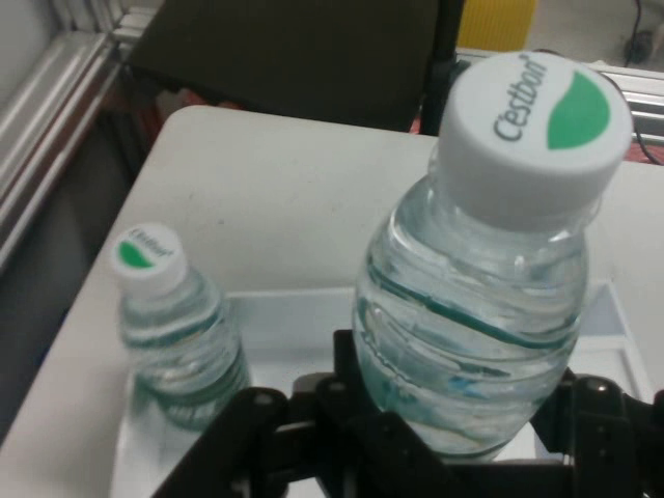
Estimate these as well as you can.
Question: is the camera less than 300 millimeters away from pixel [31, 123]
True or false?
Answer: false

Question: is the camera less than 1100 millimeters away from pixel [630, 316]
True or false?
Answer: true

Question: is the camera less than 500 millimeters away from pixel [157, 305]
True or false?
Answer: true

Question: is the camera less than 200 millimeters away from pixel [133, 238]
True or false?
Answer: false

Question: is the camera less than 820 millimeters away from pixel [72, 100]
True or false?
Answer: true

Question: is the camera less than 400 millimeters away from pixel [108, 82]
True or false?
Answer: false

